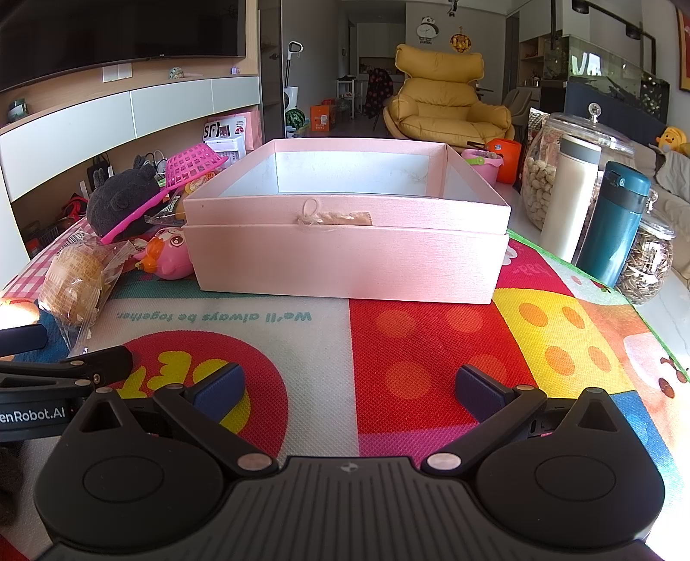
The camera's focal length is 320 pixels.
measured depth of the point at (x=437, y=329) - 18.1 centimetres.
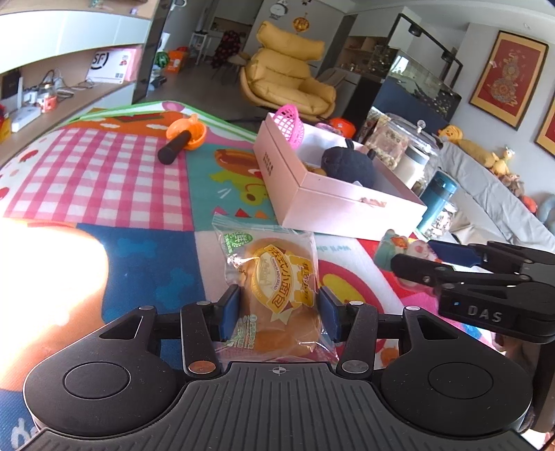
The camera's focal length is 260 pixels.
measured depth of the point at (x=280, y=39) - 186.6 centimetres.
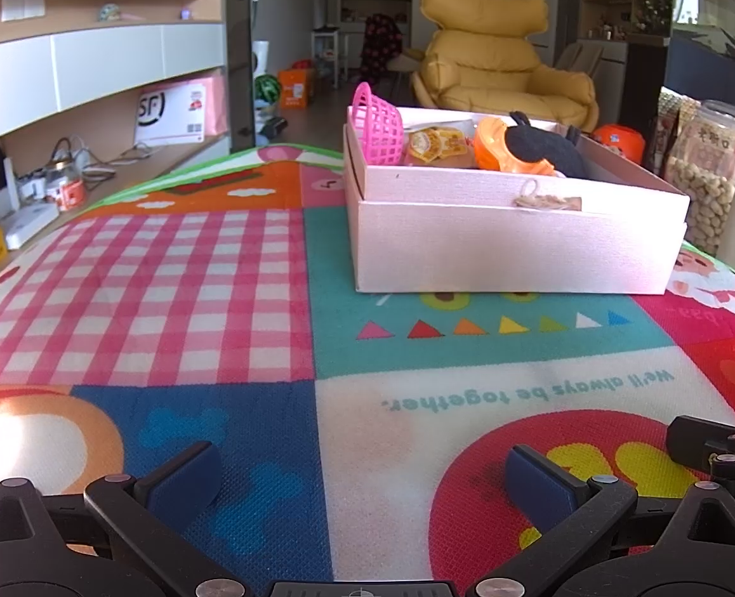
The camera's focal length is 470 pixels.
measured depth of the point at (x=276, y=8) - 345.2 centimetres.
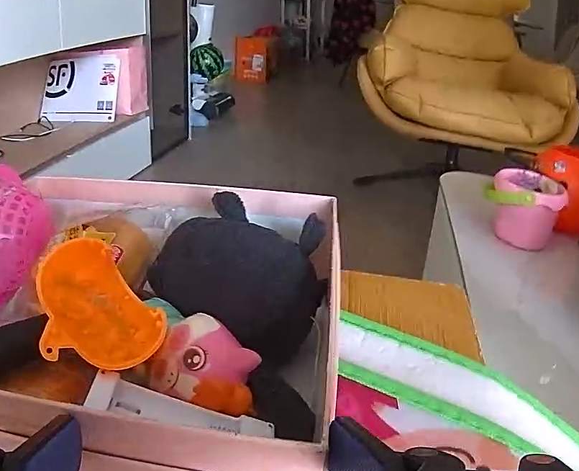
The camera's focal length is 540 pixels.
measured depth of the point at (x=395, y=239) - 169.3 centimetres.
